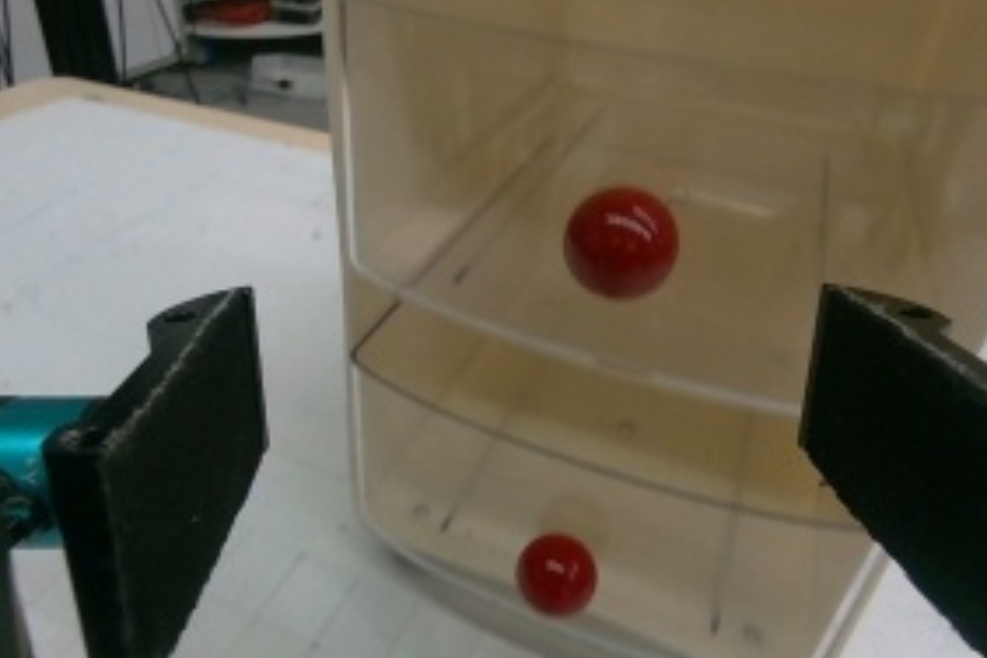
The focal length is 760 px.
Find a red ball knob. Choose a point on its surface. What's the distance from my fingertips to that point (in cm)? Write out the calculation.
Where the fingertips would meet: pixel (514, 348), depth ~ 11.2 cm
Red ball knob: pixel (554, 565), depth ~ 15.8 cm
Ahead = object depth - fingertip depth = 15.8 - 11.2 = 4.6 cm
Right of the fingertips ~ 1.2 cm
Down from the fingertips ~ 4.8 cm
Total distance = sqrt(ahead**2 + right**2 + down**2) = sqrt(4.6**2 + 1.2**2 + 4.8**2) = 6.8 cm
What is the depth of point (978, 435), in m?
0.07
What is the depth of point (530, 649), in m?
0.20
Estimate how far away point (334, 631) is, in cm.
20.7
